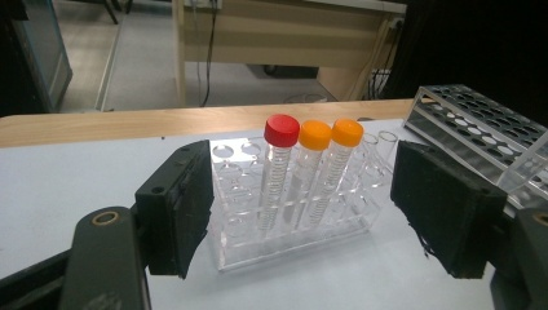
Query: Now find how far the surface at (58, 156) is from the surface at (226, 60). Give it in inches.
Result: Straight-line distance, the surface at (226, 60) to the surface at (58, 156): 51.2 inches.
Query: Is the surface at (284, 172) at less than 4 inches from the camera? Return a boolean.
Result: False
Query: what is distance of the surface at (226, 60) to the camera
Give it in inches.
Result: Along the camera's viewing axis, the surface at (226, 60) is 58.6 inches out.
